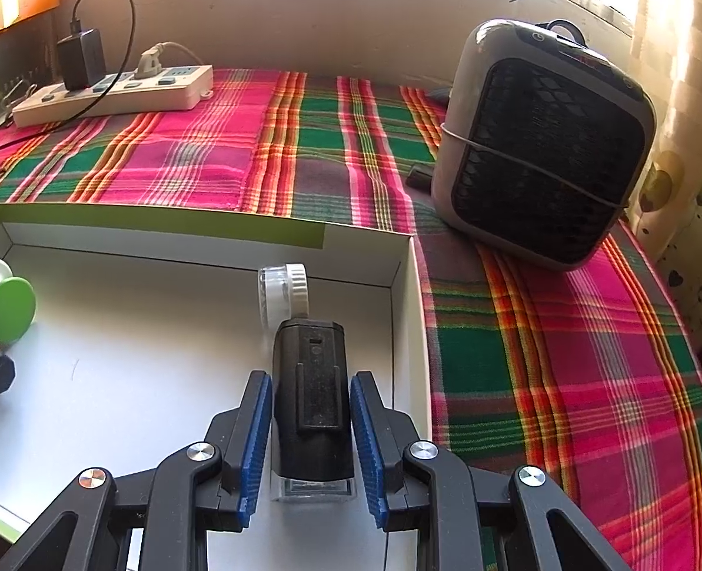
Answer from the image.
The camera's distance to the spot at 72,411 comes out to 0.108 m.
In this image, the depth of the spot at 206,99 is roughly 0.308 m.
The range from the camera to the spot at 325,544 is 0.100 m.
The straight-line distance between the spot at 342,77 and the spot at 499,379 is 0.378 m.
